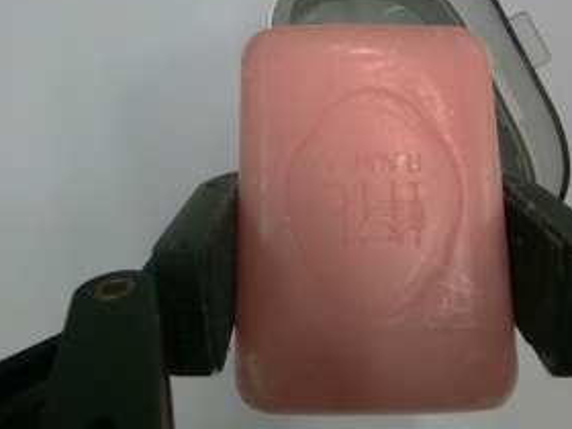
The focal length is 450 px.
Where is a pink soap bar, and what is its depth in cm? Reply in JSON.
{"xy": [374, 321], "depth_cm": 8.2}
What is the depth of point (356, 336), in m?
0.08
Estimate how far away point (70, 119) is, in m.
0.21
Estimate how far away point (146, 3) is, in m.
0.23
